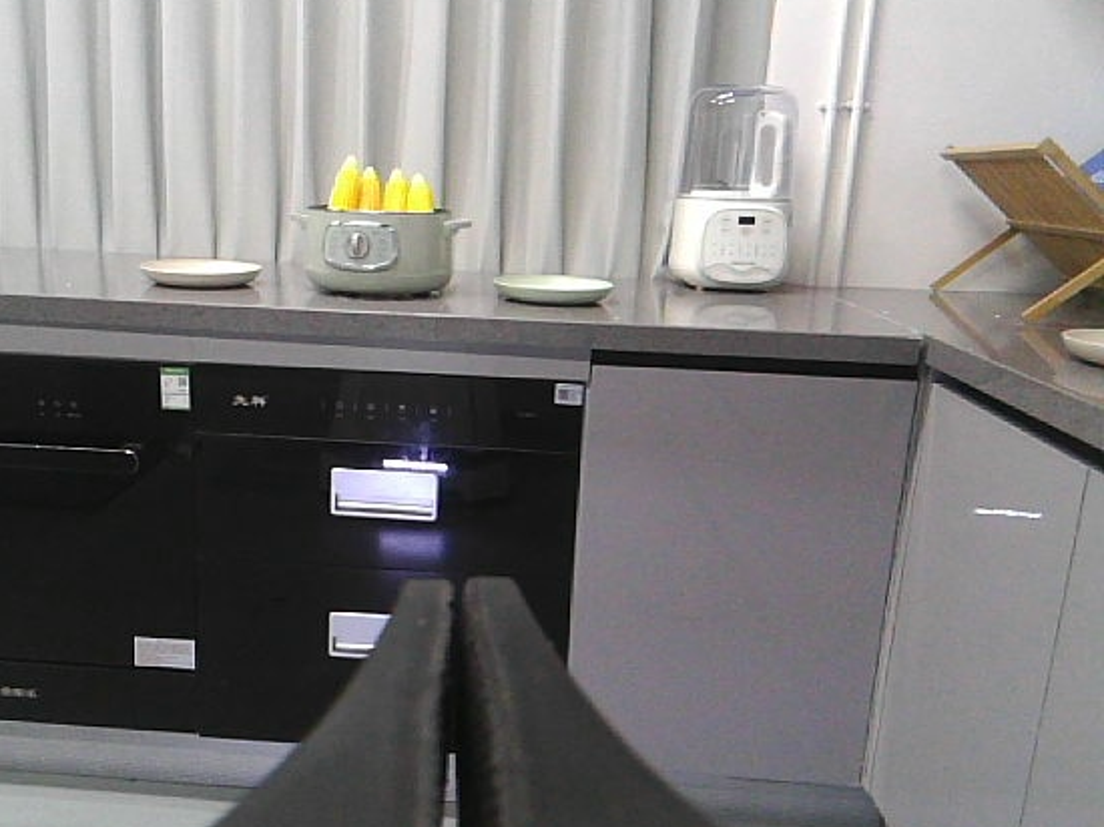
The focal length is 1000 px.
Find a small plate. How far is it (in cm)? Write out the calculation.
Position in the image: (201, 271)
Endpoints: (145, 274), (259, 274)
Size in the image = 259 − 145 = 114 px
True size ≈ 19.5 cm
Depth = focal length × true size ÷ size in the image = 1000 × 19.5 ÷ 114 = 171.1 cm
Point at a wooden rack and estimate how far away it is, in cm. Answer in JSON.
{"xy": [1024, 207], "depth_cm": 179.3}
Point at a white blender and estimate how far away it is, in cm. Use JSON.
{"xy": [733, 189], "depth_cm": 183.6}
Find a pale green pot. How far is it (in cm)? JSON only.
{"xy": [376, 251], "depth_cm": 152.9}
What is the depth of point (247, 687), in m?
1.628
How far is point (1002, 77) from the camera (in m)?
1.887
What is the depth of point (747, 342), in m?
1.414
